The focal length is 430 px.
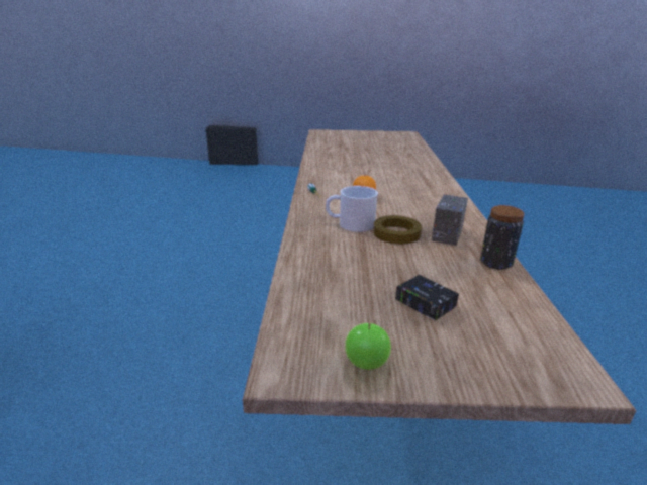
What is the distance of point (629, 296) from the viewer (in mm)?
2029

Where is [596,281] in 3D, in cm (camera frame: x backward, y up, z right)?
(-214.8, -19.4, 136.1)

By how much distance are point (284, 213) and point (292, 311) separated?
84.58 inches

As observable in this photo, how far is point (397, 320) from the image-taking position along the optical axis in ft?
2.402

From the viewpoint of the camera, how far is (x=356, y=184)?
1.229 m

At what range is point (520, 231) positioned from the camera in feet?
2.806

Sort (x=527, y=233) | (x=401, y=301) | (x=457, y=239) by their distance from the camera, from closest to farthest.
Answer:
1. (x=401, y=301)
2. (x=457, y=239)
3. (x=527, y=233)

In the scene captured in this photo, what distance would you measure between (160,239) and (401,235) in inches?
74.05

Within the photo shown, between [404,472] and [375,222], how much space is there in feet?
2.364

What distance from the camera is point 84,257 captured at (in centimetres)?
229.7

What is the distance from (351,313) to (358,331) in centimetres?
13.7

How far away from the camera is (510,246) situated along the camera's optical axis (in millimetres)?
861

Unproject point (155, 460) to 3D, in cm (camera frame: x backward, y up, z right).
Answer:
(-123.3, -62.2, -48.1)

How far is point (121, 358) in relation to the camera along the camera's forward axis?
5.273ft

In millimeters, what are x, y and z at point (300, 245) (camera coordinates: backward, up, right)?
(-981, -6, -52)

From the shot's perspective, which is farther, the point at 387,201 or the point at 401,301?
the point at 387,201

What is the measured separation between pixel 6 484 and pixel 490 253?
54.33 inches

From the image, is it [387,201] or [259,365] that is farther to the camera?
[387,201]

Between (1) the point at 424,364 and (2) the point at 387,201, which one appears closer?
(1) the point at 424,364

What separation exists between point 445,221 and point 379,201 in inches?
11.44

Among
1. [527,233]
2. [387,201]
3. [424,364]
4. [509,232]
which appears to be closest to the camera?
[424,364]

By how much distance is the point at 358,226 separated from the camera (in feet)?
3.418

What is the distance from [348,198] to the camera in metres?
1.020
